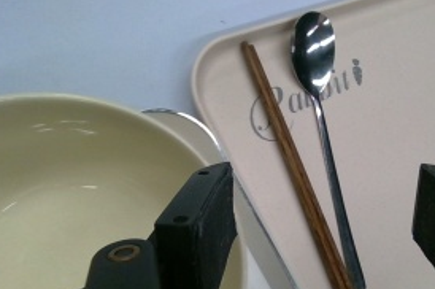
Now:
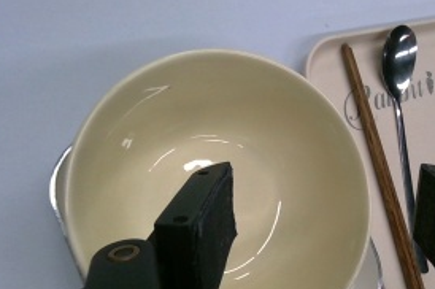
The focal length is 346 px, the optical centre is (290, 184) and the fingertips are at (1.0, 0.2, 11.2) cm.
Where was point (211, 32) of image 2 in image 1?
[67, 50]
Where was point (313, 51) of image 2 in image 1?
[200, 57]
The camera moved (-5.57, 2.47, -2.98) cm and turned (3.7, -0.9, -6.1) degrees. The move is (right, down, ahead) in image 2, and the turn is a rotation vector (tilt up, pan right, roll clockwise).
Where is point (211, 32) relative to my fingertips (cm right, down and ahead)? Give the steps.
Same point in image 1: (67, 50)
Lens distortion: small
Without the rotation = (67, 50) rotated by (-3.7, 0.9, 6.1) degrees = (94, 55)
Shift in x = 94 − 211 = -117 px
Pixels from centre = 94 − 290 = -196 px
Depth = (focal length × move right − pixels from centre × move ahead) ÷ shift = (346 × (-5.57) − (-196) × (-2.98)) ÷ (-117) = (-1927.22 − 584.08) ÷ (-117) = -2511.3 ÷ (-117) = 21.5 cm
Right of the camera = (x − centre x) × depth ÷ focal length = (211 − 290) × 21.5 ÷ 346 = -4.9 cm
Down from the camera = (y − centre y) × depth ÷ focal length = (32 − 184) × 21.5 ÷ 346 = -9.4 cm
From the fingertips = (right, down, depth) − fingertips = (-4.9, -9.4, 21.5) − (1.0, 0.2, 11.2) = (-5.9, -9.6, 10.3) cm
Between the fingers? no
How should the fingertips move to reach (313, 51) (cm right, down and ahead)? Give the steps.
Same point in image 1: (200, 57)
Lens distortion: small
Without the rotation = (200, 57) rotated by (-3.7, 0.9, 6.1) degrees = (220, 74)
Shift in x = 220 − 313 = -93 px
Pixels from centre = 220 − 290 = -70 px
Depth = (focal length × move right − pixels from centre × move ahead) ÷ shift = (346 × (-5.57) − (-70) × (-2.98)) ÷ (-93) = (-1927.22 − 208.6) ÷ (-93) = -2135.82 ÷ (-93) = 23.0 cm
Right of the camera = (x − centre x) × depth ÷ focal length = (313 − 290) × 23.0 ÷ 346 = 1.5 cm
Down from the camera = (y − centre y) × depth ÷ focal length = (51 − 184) × 23.0 ÷ 346 = -8.8 cm
From the fingertips = (right, down, depth) − fingertips = (1.5, -8.8, 23.0) − (1.0, 0.2, 11.2) = (0.5, -9.0, 11.8) cm
Between the fingers? no
